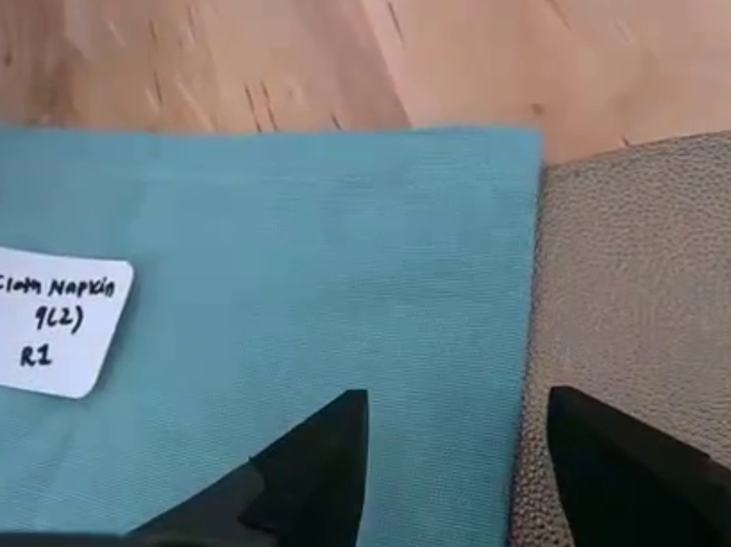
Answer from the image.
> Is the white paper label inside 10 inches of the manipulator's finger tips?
Yes.
